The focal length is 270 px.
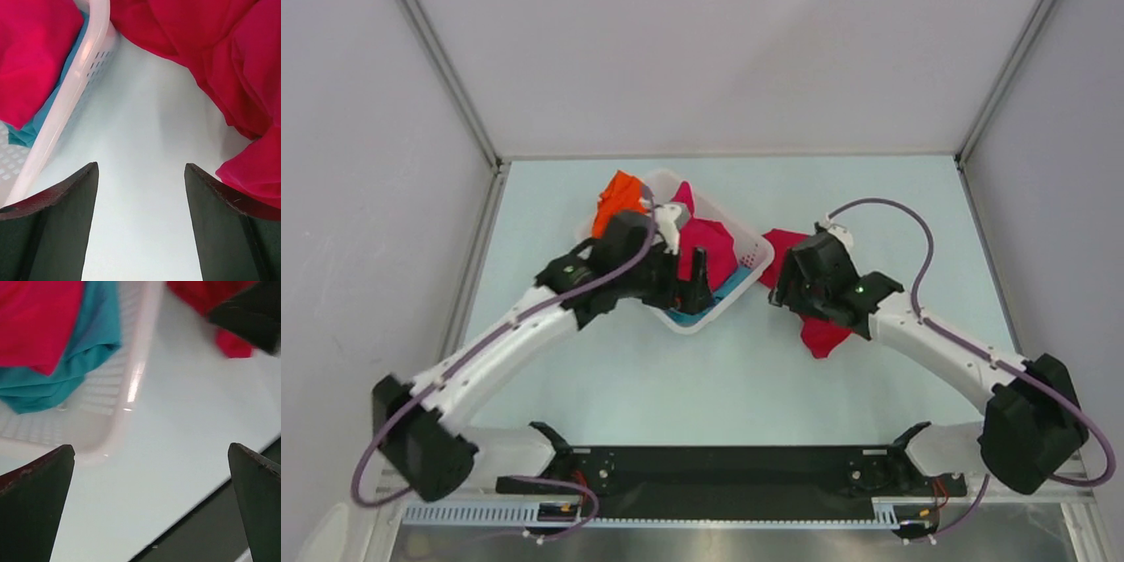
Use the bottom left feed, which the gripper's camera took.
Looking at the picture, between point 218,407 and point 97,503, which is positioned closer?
point 97,503

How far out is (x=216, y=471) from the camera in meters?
0.418

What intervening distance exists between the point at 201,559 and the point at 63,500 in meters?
0.355

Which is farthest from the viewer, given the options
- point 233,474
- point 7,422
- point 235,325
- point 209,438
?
point 209,438

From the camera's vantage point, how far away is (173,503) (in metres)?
0.394

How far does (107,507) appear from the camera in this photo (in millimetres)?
360

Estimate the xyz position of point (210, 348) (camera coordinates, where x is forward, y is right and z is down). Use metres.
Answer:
(0.400, 0.105, -0.109)

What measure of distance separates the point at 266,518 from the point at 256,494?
0.011 meters

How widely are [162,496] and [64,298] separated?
281 millimetres

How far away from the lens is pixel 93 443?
25.4 centimetres

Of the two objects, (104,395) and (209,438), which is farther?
(209,438)

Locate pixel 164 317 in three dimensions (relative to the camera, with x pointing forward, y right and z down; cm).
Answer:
(37.1, 3.4, -14.4)

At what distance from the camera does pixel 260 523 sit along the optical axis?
105 millimetres

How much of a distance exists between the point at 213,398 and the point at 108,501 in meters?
0.214

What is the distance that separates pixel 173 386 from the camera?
38.3cm

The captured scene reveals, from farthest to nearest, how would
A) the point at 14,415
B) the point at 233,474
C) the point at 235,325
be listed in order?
the point at 14,415 → the point at 235,325 → the point at 233,474

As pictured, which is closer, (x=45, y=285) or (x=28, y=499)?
(x=28, y=499)

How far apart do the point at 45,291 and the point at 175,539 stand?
0.359 m

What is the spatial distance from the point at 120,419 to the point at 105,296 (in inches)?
5.32

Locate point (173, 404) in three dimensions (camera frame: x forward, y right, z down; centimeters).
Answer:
(38.4, 4.8, -2.4)

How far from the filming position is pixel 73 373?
0.295 metres

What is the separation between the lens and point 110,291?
11.34 inches

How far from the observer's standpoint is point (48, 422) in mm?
326
